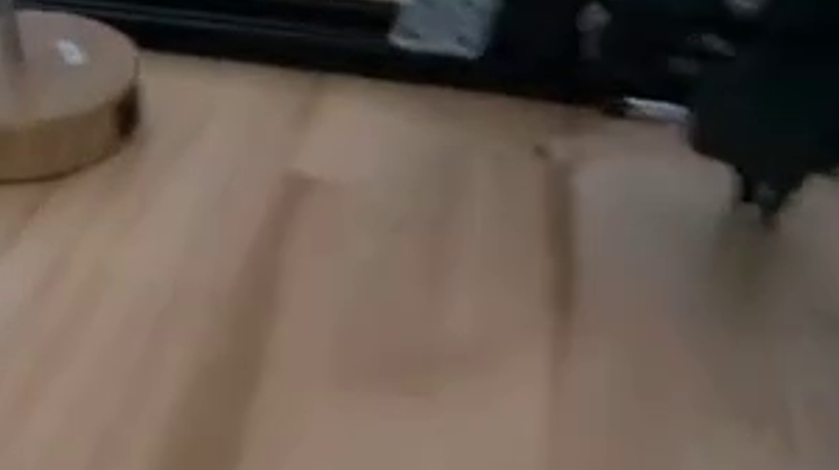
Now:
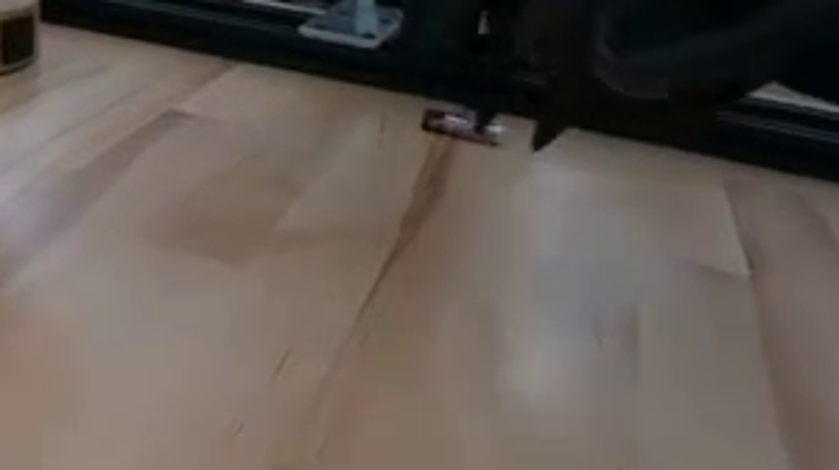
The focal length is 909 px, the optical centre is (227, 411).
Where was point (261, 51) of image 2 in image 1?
[354, 62]
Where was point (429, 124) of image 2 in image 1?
[541, 152]
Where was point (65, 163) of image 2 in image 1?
[226, 278]
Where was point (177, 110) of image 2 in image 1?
[296, 172]
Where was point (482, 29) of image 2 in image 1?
[586, 21]
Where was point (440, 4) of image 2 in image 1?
[536, 4]
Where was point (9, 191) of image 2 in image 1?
[192, 331]
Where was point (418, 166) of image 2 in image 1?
[541, 215]
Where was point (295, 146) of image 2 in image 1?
[423, 207]
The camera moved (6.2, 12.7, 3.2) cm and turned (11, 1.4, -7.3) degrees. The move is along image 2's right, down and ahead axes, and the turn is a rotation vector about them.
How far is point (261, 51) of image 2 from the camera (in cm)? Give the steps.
In image 1: (354, 62)
Lens distortion: small
Without the rotation = (354, 62) rotated by (-11, -1.4, 7.3) degrees = (356, 267)
Disparity in y = 267 − 51 = 216 px
Pixels from centre = 267 − 411 = -144 px
Depth = (focal length × move down − pixels from centre × move ahead) / disparity = (909 × 12.7 − (-144) × 3.2) / 216 = (11544.3 − (-460.8)) / 216 = 12005.1 / 216 = 55.6 cm
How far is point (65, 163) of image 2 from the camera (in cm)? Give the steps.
In image 1: (226, 278)
Lens distortion: small
Without the rotation = (226, 278) rotated by (-11, -1.4, 7.3) degrees = (210, 453)
Disparity in y = 453 − 163 = 290 px
Pixels from centre = 453 − 411 = 42 px
Depth = (focal length × move down − pixels from centre × move ahead) / disparity = (909 × 12.7 − 42 × 3.2) / 290 = (11544.3 − 134.4) / 290 = 11409.9 / 290 = 39.3 cm
